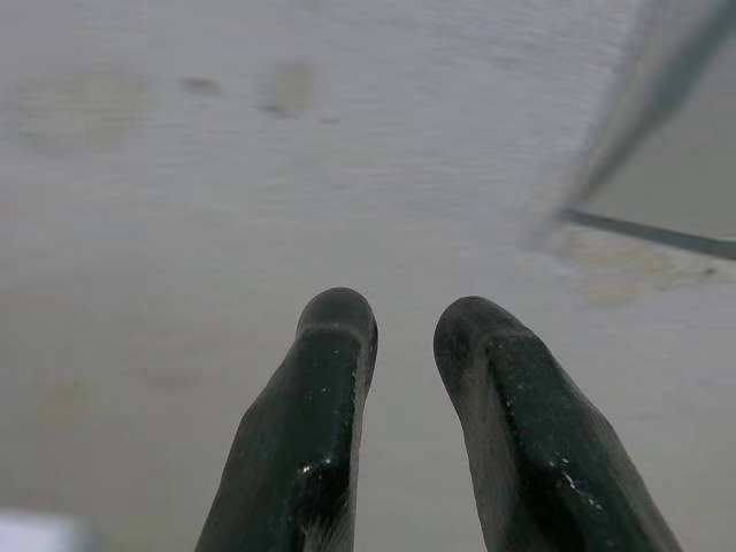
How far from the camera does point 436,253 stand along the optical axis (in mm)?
250

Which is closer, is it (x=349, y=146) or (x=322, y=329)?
(x=322, y=329)

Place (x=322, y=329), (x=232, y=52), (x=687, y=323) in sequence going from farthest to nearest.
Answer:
(x=687, y=323) → (x=232, y=52) → (x=322, y=329)

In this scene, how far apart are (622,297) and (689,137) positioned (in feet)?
0.29

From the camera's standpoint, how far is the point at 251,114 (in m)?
0.22

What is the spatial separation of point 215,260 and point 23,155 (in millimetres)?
109

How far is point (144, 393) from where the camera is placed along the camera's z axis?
0.31m

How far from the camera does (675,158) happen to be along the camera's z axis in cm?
22.3

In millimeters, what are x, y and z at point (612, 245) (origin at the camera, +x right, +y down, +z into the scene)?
(125, -16, 246)

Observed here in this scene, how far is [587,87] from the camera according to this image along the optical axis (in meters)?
0.21

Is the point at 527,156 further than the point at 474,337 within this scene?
Yes

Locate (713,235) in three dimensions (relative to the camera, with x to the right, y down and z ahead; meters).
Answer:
(0.176, -0.021, 0.242)

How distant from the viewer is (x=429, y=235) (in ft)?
0.81

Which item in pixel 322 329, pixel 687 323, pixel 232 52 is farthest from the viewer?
pixel 687 323

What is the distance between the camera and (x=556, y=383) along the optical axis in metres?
0.07

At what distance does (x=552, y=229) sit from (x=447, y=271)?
59 mm

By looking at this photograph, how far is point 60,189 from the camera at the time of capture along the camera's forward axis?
0.796 ft

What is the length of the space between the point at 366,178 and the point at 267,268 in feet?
0.25

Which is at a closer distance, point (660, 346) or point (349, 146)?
point (349, 146)

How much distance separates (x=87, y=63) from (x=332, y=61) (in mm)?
114

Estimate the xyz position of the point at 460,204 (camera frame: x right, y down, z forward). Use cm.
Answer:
(4.3, -3.6, 23.8)

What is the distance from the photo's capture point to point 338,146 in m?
0.23

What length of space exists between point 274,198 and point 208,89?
0.06 m
